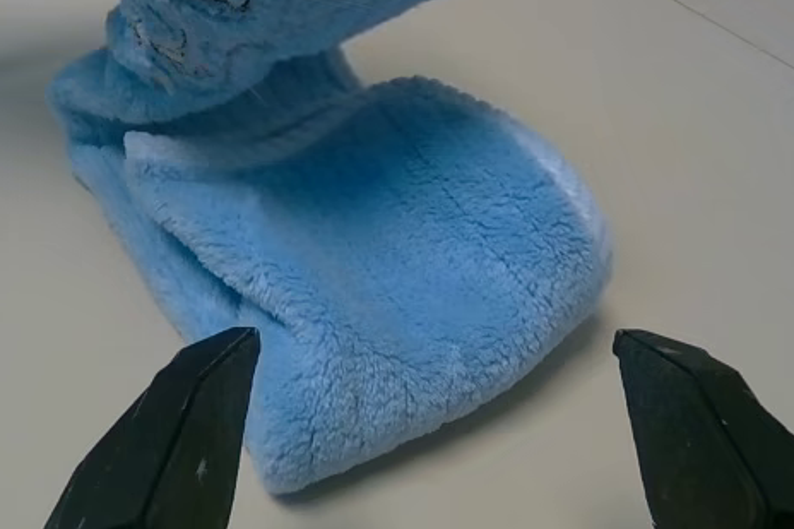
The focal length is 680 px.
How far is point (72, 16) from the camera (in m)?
0.305
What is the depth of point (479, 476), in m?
0.180
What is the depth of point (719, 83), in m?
0.352
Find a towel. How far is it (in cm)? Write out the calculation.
Pixel: (409, 245)
Opposite edges: (102, 206), (551, 148)
Size in the image = sqrt((551 - 102)**2 + (206 - 148)**2) = 453 px
Physical size ~ 14.6 cm
Distance from the camera = focal length * physical size / size in the image = 680 * 14.6 / 453 = 21.9 cm
